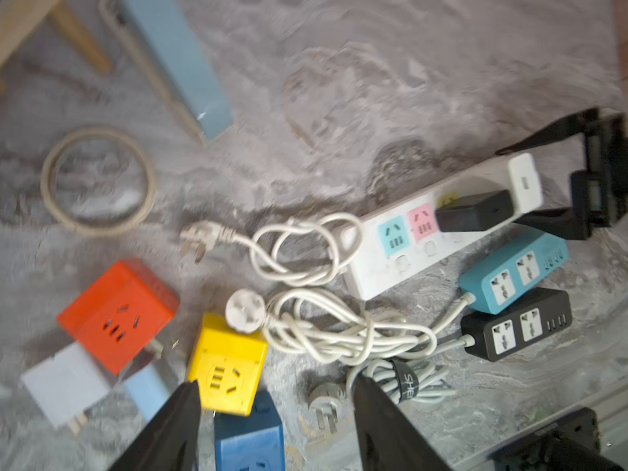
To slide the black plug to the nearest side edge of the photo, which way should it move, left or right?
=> Right
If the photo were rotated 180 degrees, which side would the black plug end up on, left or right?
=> Left
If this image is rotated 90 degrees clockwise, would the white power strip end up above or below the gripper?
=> Below
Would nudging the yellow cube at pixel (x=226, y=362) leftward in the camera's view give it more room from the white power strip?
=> Yes
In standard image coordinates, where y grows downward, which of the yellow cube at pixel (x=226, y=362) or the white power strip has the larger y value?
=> The yellow cube
